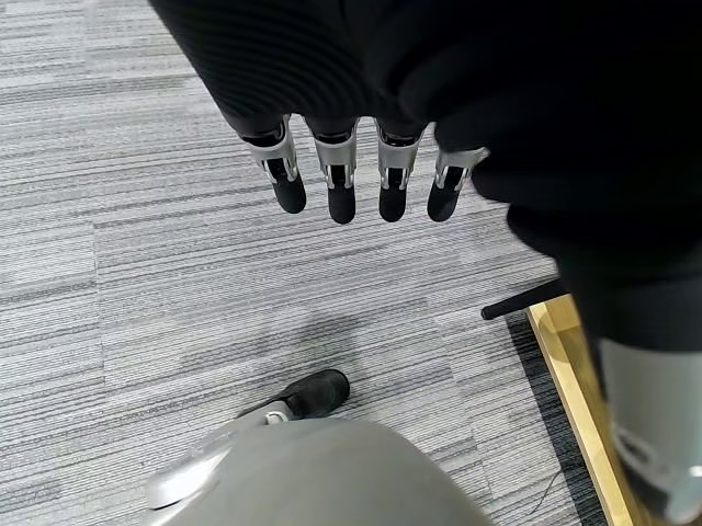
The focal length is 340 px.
Depth check: is pixel (325, 471) in front of pixel (315, 27) from the camera's point of view? True or false? Answer: False
what is distance of pixel (14, 316) to the camera
[cm] Answer: 49.7 cm
Where along the depth axis is pixel (65, 125), counting from the camera? [cm] Answer: 58.2 cm
In this image, is pixel (358, 472) over 20 cm away from the camera? True or false? Answer: False
What is the distance between pixel (358, 472) and pixel (112, 164), measured point to point? [cm] Answer: 68.1 cm
For this image, determine the depth of pixel (411, 470). [cm] Answer: 10.6 cm
